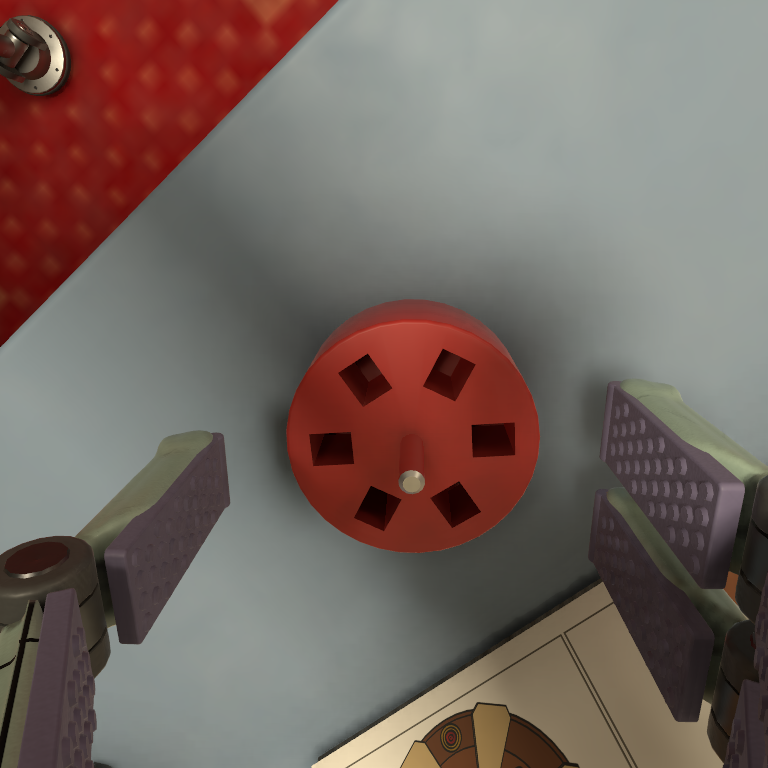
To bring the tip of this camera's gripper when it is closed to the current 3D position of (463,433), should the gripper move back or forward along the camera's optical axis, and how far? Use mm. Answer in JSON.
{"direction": "forward", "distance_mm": 28}

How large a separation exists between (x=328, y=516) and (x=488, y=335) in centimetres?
6.5

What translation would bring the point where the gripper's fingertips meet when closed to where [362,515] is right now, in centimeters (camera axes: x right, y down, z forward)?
(-1.1, 1.3, 4.0)

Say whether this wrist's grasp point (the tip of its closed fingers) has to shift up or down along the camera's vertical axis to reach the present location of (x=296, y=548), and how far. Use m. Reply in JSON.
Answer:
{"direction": "down", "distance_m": 0.031}

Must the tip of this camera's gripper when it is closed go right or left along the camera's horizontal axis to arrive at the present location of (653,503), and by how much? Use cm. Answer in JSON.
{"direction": "right", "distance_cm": 4.3}

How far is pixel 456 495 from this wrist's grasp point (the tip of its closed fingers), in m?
0.054

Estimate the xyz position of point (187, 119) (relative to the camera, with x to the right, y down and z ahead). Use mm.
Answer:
(-277, -372, 855)

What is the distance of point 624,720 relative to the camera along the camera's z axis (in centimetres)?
17.4

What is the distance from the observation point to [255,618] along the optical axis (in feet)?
0.701

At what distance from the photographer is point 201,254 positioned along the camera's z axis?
6.88 inches

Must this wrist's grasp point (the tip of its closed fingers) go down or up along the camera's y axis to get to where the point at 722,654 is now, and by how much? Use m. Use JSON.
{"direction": "down", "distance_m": 0.018}

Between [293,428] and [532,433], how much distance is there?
61mm

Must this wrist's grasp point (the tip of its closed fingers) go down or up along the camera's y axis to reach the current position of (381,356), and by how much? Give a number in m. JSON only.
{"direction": "up", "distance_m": 0.031}

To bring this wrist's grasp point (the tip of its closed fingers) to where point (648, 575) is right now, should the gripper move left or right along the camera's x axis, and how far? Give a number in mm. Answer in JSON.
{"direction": "right", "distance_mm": 43}

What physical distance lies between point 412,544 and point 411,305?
6.5 centimetres

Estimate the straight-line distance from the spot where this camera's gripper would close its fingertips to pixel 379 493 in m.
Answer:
0.057

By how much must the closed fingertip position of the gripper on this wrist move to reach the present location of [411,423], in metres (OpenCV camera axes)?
(0.002, -0.014, 0.028)

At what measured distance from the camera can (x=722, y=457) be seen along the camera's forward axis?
0.094 m

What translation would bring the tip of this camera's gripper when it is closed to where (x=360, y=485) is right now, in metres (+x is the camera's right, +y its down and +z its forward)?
(-0.012, 0.003, 0.034)

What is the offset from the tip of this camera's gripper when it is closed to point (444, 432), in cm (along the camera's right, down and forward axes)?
(1.0, -1.1, 2.8)
